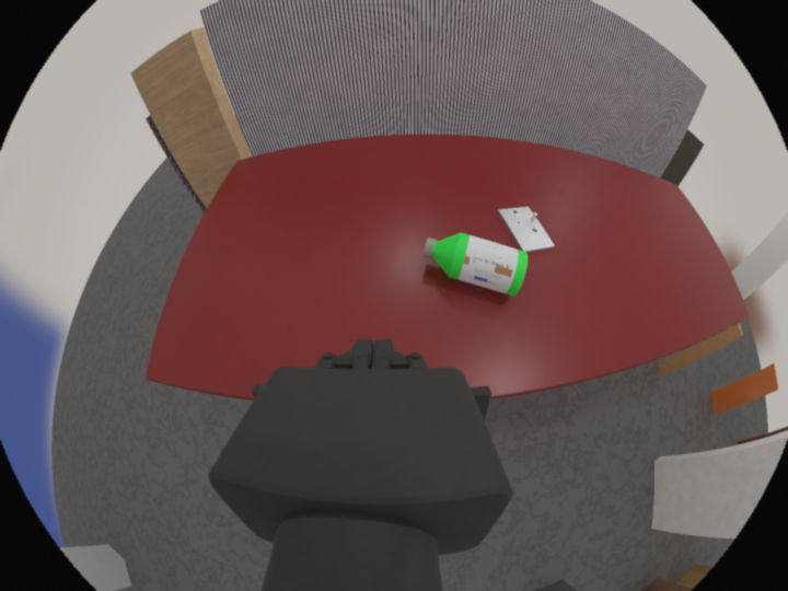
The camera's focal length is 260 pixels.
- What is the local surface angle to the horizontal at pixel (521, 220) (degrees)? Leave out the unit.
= 0
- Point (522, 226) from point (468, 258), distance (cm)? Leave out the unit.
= 19
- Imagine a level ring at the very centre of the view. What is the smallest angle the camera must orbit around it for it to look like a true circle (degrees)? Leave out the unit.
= 29
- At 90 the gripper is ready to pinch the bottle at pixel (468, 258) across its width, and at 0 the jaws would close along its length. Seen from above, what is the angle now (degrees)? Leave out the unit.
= 21
